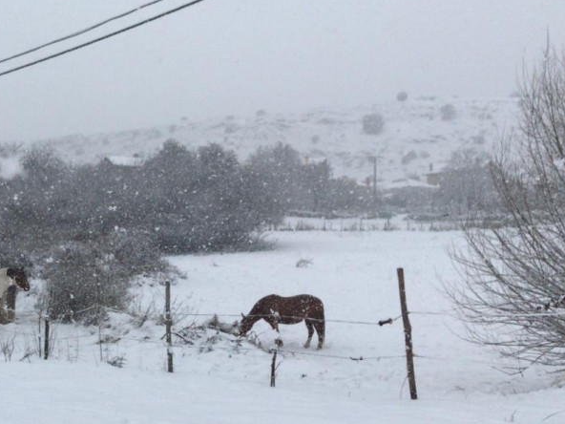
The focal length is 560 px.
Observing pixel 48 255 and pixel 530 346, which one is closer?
pixel 530 346

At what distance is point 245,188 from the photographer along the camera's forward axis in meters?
33.7

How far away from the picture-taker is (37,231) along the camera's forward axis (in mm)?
25584

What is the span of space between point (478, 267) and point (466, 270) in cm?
35

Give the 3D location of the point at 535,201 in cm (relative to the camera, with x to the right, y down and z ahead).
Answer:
(358, -14, 896)

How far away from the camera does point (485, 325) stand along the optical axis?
32.2ft

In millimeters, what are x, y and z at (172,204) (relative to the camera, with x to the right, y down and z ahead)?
(-6428, -418, 32193)

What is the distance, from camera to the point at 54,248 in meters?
19.0

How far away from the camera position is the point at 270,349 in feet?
38.6

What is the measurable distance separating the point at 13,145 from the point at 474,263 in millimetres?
57855

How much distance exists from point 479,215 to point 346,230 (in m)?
29.0

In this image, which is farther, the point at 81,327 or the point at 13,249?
the point at 13,249

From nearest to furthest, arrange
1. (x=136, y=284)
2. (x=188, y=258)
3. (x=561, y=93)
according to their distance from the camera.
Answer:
1. (x=561, y=93)
2. (x=136, y=284)
3. (x=188, y=258)

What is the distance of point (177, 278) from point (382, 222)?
101 ft

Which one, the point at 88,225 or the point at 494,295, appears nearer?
the point at 494,295

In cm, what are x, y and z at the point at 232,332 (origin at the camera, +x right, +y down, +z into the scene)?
(-113, 266, 1240)

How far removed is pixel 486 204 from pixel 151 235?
2074cm

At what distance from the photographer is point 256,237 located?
3259 centimetres

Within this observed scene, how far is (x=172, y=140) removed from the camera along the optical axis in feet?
125

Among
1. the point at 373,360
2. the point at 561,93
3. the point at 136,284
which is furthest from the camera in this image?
the point at 136,284

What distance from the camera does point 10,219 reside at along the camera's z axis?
2698 cm

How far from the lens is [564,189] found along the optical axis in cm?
860

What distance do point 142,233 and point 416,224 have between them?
29.4 meters
